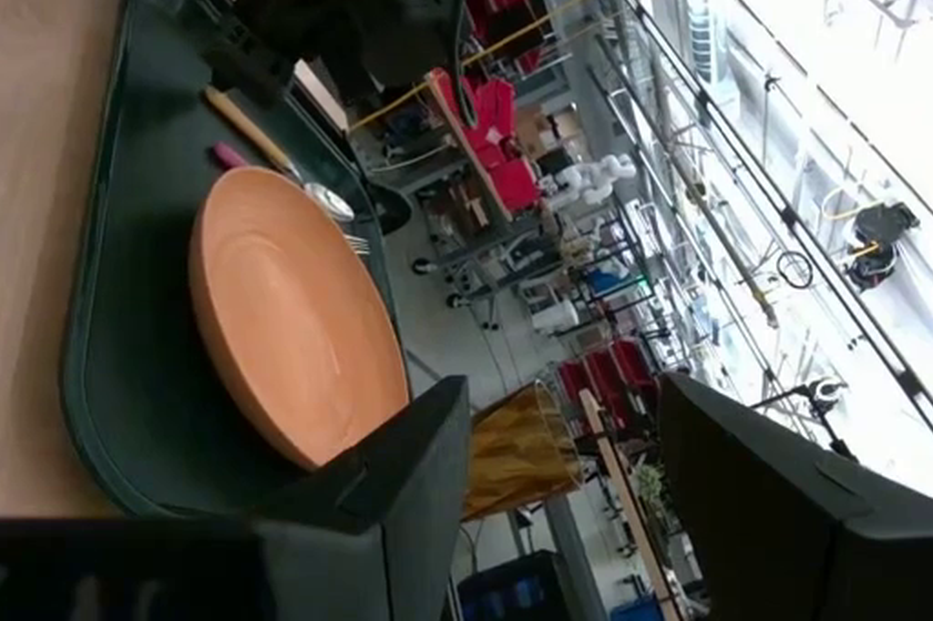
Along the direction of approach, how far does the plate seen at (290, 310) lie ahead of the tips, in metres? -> 0.328 metres.
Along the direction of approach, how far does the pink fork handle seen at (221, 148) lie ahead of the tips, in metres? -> 0.367 metres.
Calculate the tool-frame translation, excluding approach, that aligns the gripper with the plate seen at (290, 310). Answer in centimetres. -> 17.8 centimetres to the left, 11.5 centimetres down.
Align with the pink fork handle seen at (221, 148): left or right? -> Left.
